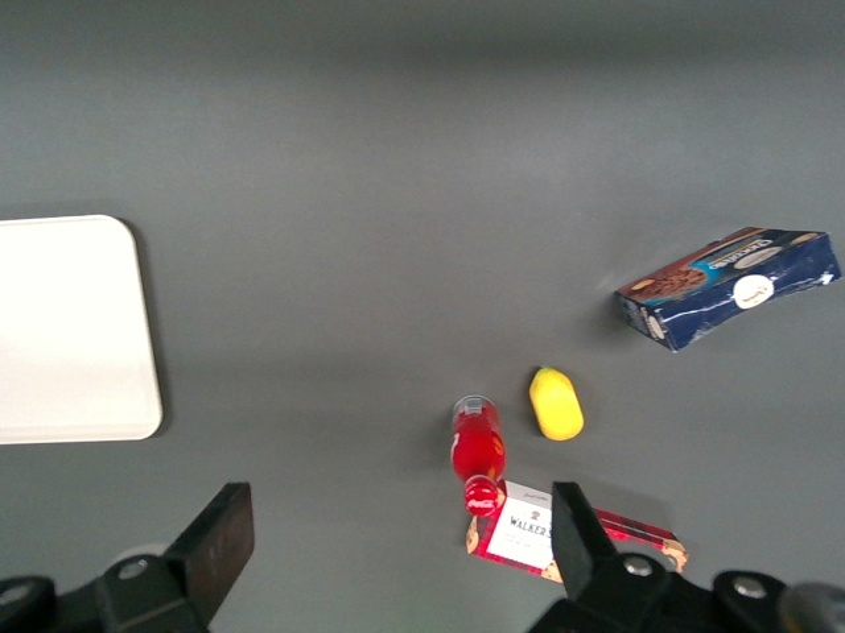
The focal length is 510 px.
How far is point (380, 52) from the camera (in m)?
0.524
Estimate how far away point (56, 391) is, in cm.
60.7
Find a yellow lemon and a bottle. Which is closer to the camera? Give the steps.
Yellow lemon: at (559, 414), depth: about 54.1 cm
Bottle: at (477, 442), depth: about 47.6 cm
Depths: 47.6 < 54.1
Answer: bottle
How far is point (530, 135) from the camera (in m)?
0.534
